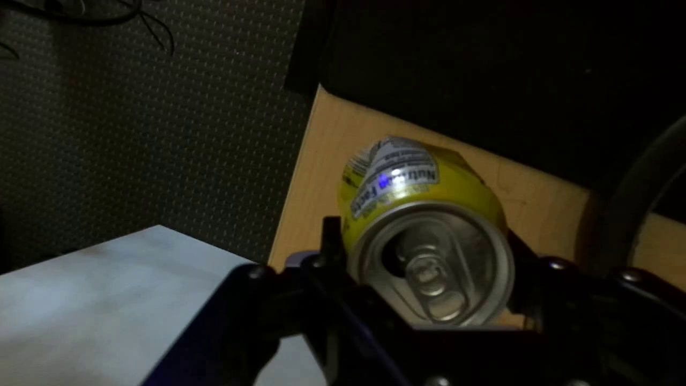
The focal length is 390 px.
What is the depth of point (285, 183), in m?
1.036
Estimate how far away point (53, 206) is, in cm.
117.8
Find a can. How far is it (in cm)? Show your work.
Position in the image: (425, 227)
Edge pixels: (343, 241), (505, 222)
Apparent size = sqrt((505 - 343)^2 + (241 - 222)^2) = 163 px
Real size ≈ 5.8 cm
Depth = focal length * real size / apparent size = 390 * 5.8 / 163 = 13.9 cm
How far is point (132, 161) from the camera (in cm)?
110.5
